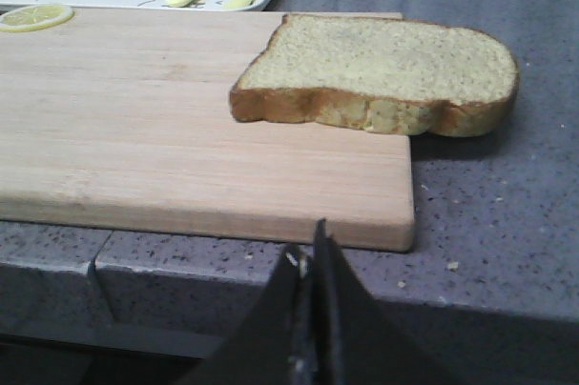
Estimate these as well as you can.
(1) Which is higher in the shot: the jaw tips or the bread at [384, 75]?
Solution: The bread at [384, 75] is higher in the shot.
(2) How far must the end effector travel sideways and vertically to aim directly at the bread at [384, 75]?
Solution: Approximately 3.9 cm to the right and 2.1 cm up.
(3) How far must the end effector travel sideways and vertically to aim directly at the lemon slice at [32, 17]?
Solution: Approximately 22.1 cm to the left and 3.7 cm up.
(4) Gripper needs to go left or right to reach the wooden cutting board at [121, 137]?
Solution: Confirmed: left.
